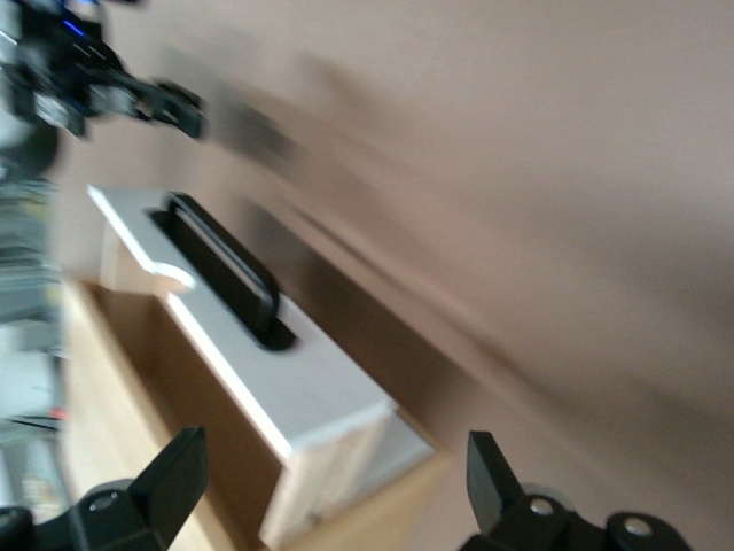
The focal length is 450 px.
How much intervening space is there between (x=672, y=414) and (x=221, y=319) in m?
0.286

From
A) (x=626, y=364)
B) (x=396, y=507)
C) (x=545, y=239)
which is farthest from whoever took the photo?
(x=396, y=507)

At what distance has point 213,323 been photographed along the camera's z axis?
0.936ft

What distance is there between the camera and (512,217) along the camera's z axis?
32.3cm

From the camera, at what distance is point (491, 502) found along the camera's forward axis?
0.388 ft

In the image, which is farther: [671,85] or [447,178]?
[447,178]

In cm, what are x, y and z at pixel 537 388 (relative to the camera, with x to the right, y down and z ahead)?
(12.2, 8.1, 32.3)

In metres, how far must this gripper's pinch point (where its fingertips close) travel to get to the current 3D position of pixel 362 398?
0.110

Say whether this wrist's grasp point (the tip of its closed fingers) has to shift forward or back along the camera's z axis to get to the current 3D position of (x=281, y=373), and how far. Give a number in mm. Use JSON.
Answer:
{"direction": "forward", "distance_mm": 104}

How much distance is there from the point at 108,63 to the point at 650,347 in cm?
50.5

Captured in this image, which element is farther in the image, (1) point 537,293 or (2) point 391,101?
(2) point 391,101

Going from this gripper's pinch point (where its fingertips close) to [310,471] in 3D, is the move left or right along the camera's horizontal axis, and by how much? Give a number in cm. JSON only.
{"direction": "left", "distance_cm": 2.3}

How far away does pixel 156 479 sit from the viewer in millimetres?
117

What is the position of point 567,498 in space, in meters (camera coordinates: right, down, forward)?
(0.141, 0.159, 0.315)

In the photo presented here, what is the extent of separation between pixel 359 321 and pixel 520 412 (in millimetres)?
178

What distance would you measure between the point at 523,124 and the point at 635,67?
0.073m

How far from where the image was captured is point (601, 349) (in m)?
0.289

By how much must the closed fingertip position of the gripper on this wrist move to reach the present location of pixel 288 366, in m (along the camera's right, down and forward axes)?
(-0.040, -0.005, 0.110)

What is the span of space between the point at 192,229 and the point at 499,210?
0.239 meters

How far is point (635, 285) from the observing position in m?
0.271

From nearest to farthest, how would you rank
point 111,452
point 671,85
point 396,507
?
point 671,85
point 396,507
point 111,452

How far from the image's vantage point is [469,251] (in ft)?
1.153

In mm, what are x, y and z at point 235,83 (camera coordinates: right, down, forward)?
(-173, -250, 567)

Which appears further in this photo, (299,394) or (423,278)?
(423,278)

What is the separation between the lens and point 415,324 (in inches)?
15.65

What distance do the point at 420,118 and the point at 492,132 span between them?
0.232 feet

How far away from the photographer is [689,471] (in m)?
0.261
